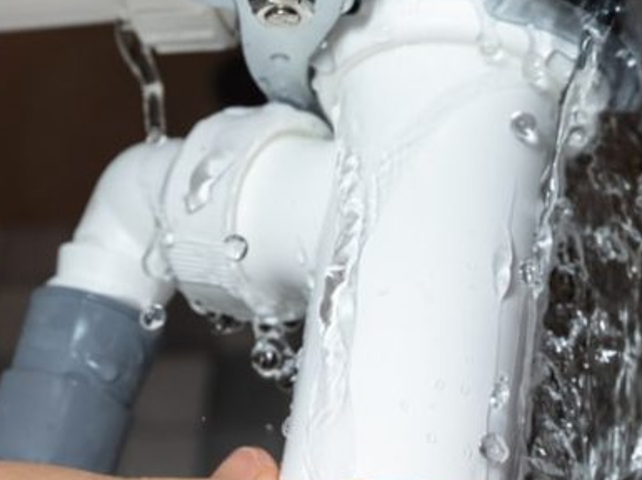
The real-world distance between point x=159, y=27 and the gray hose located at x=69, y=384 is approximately 3 inches.
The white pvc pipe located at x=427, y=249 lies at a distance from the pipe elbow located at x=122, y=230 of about 4 inches.
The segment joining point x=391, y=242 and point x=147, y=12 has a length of 4 inches.
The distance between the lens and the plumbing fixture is 19 inches.
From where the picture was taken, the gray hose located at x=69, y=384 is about 21 inches away.
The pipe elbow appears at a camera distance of 21 inches.
